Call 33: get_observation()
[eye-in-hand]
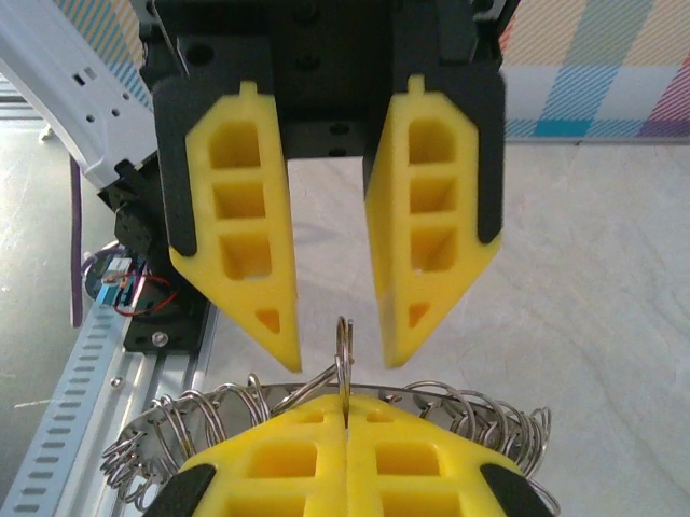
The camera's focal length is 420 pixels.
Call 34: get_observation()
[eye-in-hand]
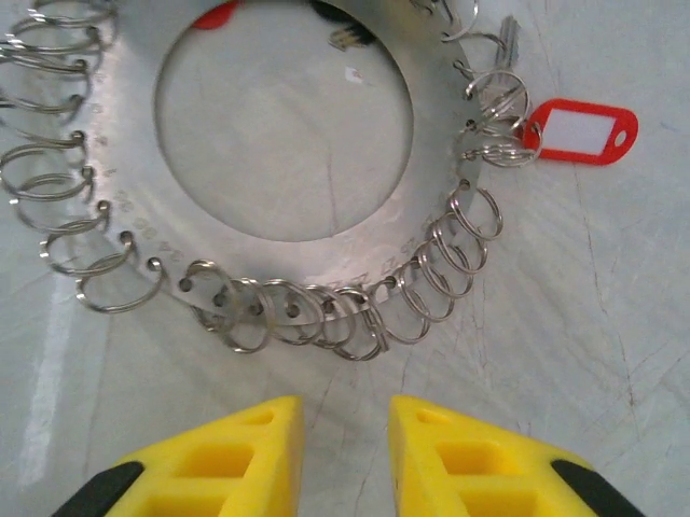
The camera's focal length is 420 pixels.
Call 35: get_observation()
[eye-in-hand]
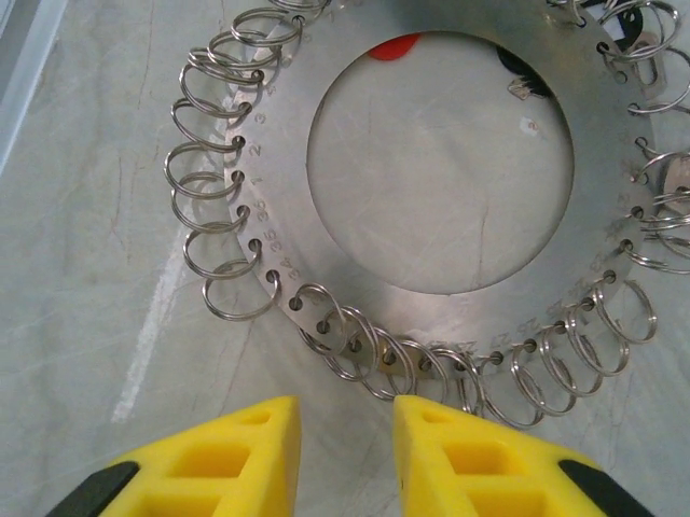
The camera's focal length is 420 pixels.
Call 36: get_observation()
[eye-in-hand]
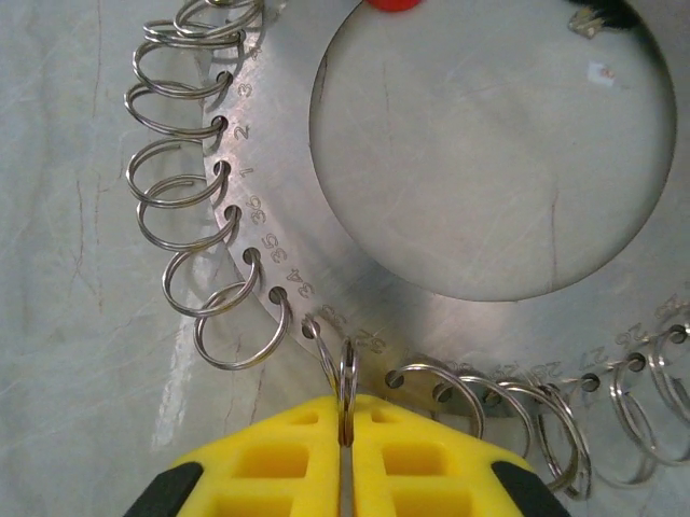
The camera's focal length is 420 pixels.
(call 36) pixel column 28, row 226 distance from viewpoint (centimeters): 11.1
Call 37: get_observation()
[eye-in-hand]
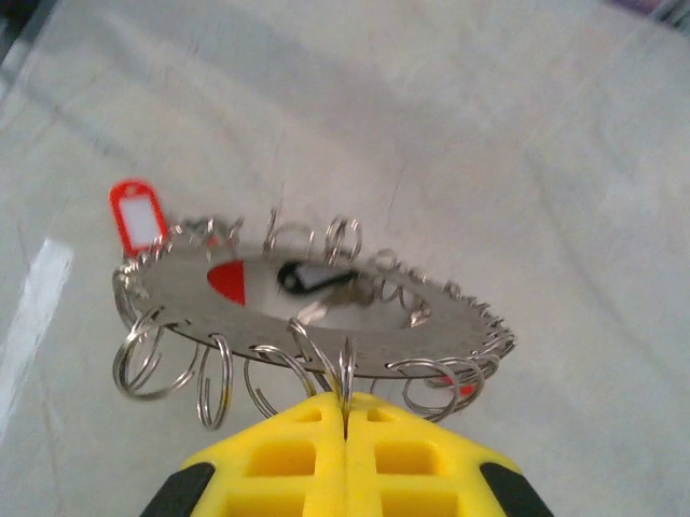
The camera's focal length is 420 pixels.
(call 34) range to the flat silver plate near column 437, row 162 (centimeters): 15.4
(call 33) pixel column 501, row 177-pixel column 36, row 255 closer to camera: pixel column 501, row 177
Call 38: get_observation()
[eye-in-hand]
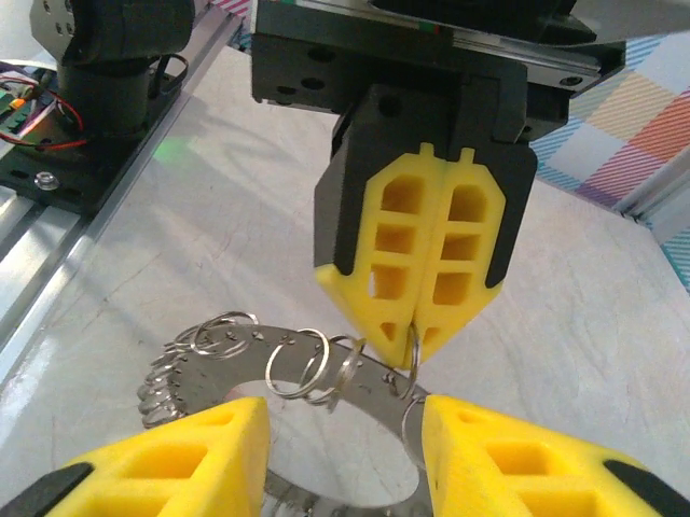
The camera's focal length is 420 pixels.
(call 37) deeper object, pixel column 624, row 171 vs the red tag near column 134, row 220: pixel column 624, row 171
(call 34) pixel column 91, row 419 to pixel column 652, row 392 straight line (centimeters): 19.7
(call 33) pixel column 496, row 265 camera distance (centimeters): 45.7
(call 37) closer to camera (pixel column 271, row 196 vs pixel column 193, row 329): pixel column 193, row 329
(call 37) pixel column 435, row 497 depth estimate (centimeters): 5.8
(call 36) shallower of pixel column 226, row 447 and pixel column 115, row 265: pixel column 226, row 447
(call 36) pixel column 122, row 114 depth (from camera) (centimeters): 11.2
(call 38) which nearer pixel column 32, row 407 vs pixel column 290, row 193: pixel column 32, row 407
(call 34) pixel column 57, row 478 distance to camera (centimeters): 11.8
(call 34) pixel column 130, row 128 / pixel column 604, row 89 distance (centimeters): 18.4
